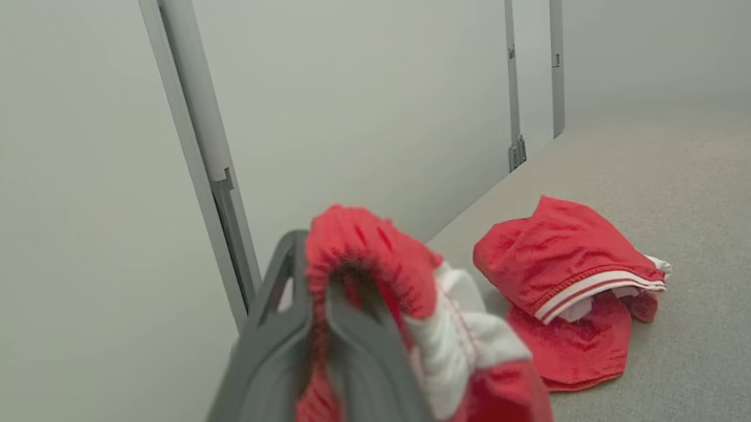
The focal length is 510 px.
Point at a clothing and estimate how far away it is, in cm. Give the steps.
Pixel: (576, 279)
Endpoints: (538, 205), (626, 356)
Size in pixels = sqrt((626 - 538)^2 + (356 - 205)^2) = 175 px
Actual size ≈ 15.5 cm
Distance = focal length * actual size / size in pixels = 510 * 15.5 / 175 = 45.2 cm
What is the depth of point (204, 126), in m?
0.72
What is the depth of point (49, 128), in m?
0.56
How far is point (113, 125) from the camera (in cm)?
62.0
